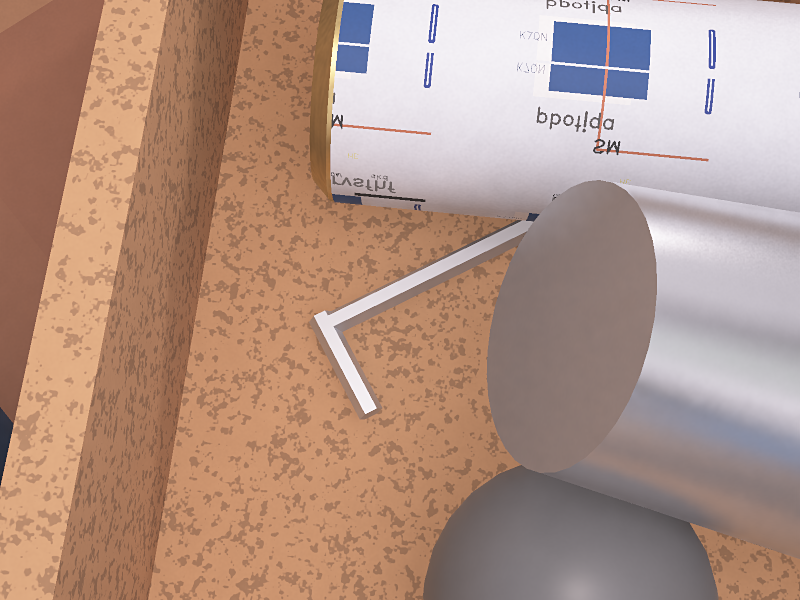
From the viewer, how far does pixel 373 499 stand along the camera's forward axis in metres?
0.264

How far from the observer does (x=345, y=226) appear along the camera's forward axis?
28.5cm

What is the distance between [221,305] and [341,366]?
3.4 centimetres

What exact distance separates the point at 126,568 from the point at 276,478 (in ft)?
0.142

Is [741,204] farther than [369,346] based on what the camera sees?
No

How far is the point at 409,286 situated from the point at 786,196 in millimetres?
86

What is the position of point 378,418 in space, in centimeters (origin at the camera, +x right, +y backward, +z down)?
(-0.5, -27.0, 2.7)

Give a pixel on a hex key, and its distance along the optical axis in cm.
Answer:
(393, 296), 27.4 cm

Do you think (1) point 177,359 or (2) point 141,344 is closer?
(2) point 141,344

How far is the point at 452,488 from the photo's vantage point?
265 millimetres

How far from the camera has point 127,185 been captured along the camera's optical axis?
0.210 meters

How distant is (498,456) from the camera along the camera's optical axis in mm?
267

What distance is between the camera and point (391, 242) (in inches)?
11.18

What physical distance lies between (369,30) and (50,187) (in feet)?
0.328

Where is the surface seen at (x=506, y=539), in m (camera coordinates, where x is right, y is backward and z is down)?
(0.019, -0.211, 0.043)

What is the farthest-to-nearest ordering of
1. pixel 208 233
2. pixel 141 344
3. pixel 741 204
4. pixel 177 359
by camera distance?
pixel 208 233 → pixel 177 359 → pixel 141 344 → pixel 741 204

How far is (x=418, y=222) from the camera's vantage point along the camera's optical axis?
28.6 cm

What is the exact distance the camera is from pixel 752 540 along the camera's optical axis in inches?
8.17
